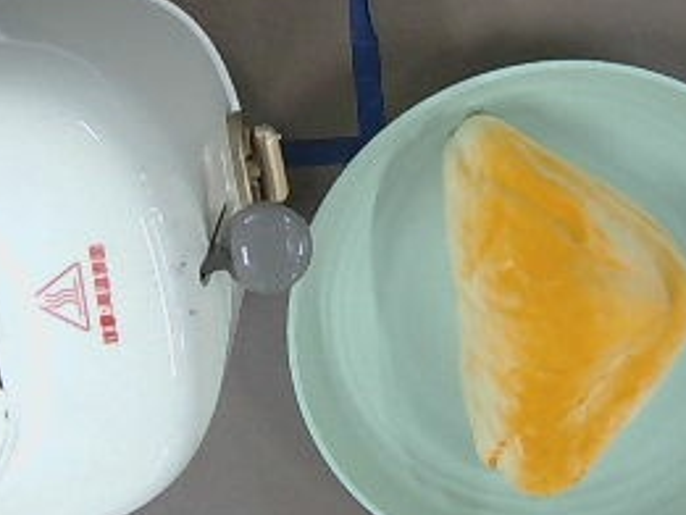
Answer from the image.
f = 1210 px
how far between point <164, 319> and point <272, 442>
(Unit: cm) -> 19.2cm
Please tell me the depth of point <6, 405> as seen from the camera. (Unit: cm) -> 30.8cm
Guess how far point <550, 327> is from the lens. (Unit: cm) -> 41.9cm
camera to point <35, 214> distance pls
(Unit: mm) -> 290mm
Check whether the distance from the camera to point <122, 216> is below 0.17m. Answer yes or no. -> no
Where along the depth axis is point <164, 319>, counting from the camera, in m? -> 0.301m
